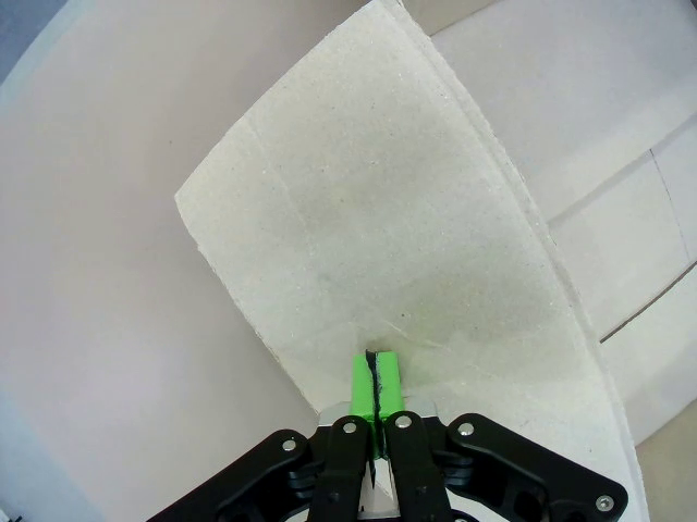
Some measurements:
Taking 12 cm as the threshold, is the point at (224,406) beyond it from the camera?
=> Yes.
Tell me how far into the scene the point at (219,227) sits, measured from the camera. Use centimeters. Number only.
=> 16.5
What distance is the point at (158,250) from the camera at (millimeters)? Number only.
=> 237
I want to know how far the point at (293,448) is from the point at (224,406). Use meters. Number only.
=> 0.187
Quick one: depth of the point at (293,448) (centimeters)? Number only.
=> 9.4
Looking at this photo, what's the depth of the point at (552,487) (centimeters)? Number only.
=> 6.9
